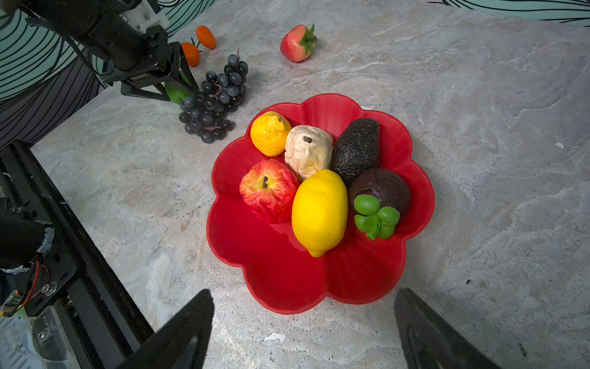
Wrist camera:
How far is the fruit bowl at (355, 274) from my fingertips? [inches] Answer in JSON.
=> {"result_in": 5.1}
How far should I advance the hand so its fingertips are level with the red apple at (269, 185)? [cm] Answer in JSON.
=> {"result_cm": 14.1}
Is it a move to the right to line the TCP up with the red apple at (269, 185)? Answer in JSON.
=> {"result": false}
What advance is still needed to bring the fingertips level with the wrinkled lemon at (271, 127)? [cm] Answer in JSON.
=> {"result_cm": 19.9}
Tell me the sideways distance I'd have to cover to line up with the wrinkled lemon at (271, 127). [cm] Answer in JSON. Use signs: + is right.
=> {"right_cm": -3.8}
